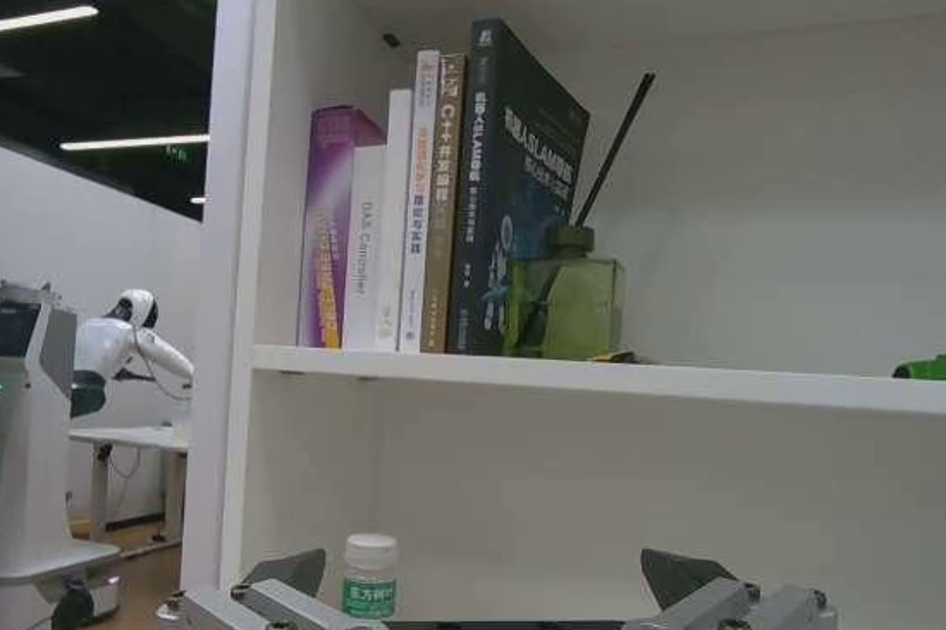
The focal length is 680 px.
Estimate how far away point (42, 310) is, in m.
2.484
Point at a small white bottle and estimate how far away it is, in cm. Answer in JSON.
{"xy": [368, 596], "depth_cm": 50.4}
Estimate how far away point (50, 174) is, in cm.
391.4
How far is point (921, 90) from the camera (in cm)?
57.3
